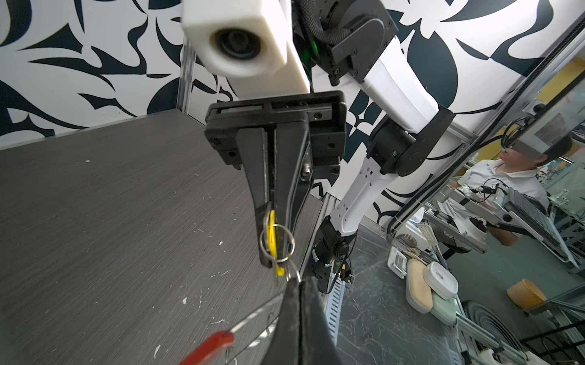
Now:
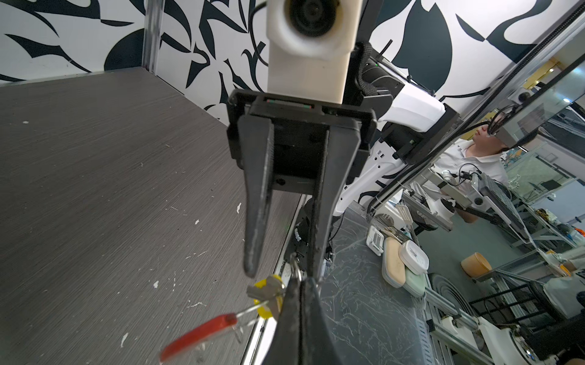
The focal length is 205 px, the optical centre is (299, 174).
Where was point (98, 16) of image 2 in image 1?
[144, 72]
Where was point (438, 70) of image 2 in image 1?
[445, 90]
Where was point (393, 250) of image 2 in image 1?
[417, 273]
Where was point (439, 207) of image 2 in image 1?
[468, 227]
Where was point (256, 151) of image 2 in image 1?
moved
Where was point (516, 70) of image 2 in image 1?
[527, 83]
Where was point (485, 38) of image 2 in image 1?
[489, 57]
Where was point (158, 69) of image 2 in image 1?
[190, 109]
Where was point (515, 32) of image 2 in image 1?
[519, 48]
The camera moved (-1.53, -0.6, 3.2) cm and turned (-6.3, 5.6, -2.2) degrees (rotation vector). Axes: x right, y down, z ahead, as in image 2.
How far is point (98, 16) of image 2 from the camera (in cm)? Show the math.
Same point in image 1: (144, 72)
Lens distortion: small, but non-square pixels can throw off triangulation
Depth ≈ 56.8 cm
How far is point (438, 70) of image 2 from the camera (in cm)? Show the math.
Same point in image 1: (445, 90)
Lens distortion: small, but non-square pixels can throw off triangulation
Depth ≈ 59.6 cm
